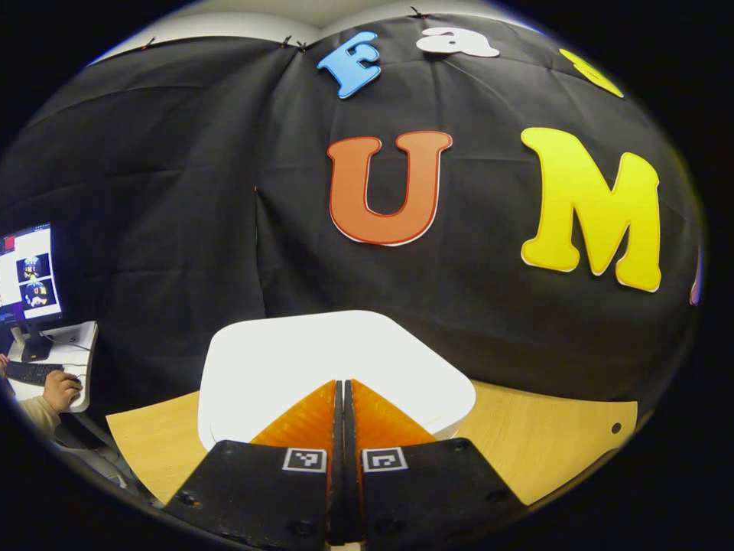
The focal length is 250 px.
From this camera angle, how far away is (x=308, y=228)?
2.091ft

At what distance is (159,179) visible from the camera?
1.515 feet

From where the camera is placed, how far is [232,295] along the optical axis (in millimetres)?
715

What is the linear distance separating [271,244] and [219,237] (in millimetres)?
169

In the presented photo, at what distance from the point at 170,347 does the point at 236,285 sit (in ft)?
1.193

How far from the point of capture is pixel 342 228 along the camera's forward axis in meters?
0.585

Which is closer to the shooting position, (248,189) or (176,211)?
(176,211)

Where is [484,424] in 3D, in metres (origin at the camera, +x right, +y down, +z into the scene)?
(0.244, 0.333, 0.363)

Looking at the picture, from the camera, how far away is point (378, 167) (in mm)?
496

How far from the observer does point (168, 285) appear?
57.1 centimetres

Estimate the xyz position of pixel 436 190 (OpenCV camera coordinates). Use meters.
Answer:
(0.138, -0.189, 0.441)

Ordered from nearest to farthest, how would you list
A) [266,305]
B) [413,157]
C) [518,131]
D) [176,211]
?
[518,131]
[413,157]
[176,211]
[266,305]

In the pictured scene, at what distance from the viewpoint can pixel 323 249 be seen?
63.6 centimetres

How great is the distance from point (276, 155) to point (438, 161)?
1.574ft

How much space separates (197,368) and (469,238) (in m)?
0.962

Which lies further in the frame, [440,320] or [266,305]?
[266,305]

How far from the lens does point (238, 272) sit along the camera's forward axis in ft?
2.320

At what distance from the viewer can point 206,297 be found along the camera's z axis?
66.0cm

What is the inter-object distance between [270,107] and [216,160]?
276 mm

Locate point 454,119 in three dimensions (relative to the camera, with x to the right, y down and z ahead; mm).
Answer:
(188, -365, 384)

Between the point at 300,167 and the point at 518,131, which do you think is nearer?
the point at 518,131

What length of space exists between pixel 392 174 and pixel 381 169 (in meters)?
0.030

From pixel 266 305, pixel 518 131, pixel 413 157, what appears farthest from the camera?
pixel 266 305
